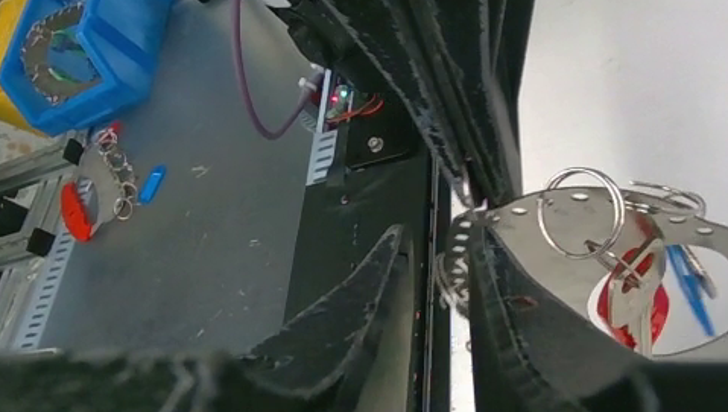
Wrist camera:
How far does the camera sit from the surface at 243,236 in millimetres? Answer in a sentence. The depth of the surface at 243,236 is 638 mm.
Say whether the surface at 453,389 is located less than 800 mm from the camera that shot this. yes
distance camera the surface at 245,49
Report lengths in millimetres. Answer in a sentence. From where the picture was taken, the surface at 245,49 is about 786 mm away.
From the camera, how far is the surface at 631,122 in millimetres? Answer in a sentence. The surface at 631,122 is at a depth of 454 mm.
Who's farther from the camera here, the surface at 198,25 or the surface at 616,163? Answer in a sentence. Looking at the surface at 198,25 and the surface at 616,163, the one further back is the surface at 198,25.
Estimate the distance that separates the surface at 245,49 and the surface at 616,163. Report lengths in millimetres. Answer in a sentence. The direct distance between the surface at 245,49 and the surface at 616,163 works out to 489 mm.
What's the distance to the surface at 284,93 from the camera position in millimetres? Answer in a sentence. The surface at 284,93 has a depth from the camera of 703 mm.
Next, the distance between the surface at 453,389 and the surface at 243,236. Report lengths in millimetres. Answer in a sentence. The segment joining the surface at 453,389 and the surface at 243,236 has a length of 274 mm.
